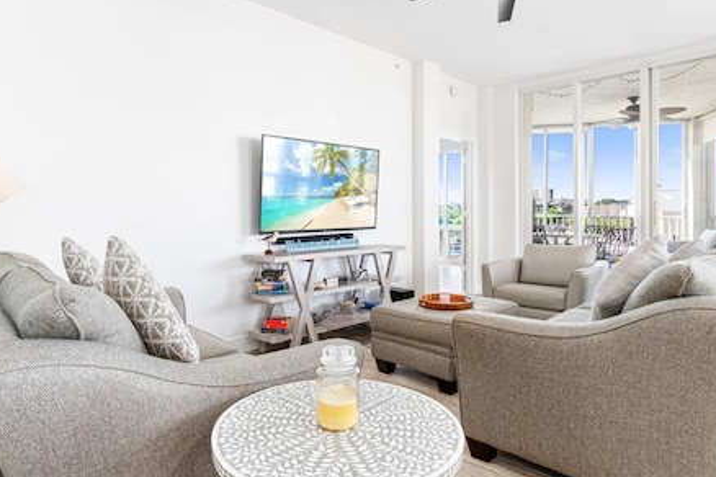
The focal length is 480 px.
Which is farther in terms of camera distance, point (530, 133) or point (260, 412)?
point (530, 133)

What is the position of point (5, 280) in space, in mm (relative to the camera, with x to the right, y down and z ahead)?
(-1172, 132, 1639)

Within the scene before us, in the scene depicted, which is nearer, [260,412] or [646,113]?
[260,412]

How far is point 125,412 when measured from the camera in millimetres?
1182

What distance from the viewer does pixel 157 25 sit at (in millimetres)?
3199

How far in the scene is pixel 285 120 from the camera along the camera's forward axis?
4.04 metres

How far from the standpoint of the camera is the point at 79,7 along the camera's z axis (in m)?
2.86

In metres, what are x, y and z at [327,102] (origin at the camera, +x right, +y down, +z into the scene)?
(-0.28, -1.29, 4.40)

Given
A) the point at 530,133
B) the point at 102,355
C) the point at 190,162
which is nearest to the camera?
the point at 102,355

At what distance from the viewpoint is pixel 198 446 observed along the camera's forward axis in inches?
52.0

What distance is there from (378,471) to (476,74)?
5.62m

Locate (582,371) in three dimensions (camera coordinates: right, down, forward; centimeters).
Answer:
(80, 47, 174)

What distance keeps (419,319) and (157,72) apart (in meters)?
2.38

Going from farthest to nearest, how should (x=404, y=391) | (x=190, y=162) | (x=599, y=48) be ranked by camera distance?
(x=599, y=48), (x=190, y=162), (x=404, y=391)

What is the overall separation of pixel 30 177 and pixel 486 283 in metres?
3.49

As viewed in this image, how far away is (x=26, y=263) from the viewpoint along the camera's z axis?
6.21 ft

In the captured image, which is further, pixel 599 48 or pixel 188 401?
pixel 599 48

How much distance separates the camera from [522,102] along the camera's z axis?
248 inches

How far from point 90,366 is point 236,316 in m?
2.66

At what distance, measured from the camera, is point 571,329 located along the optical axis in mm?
1788

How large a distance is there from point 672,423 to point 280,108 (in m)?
3.39

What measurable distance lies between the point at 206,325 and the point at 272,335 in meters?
0.48

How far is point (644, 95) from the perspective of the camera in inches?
204
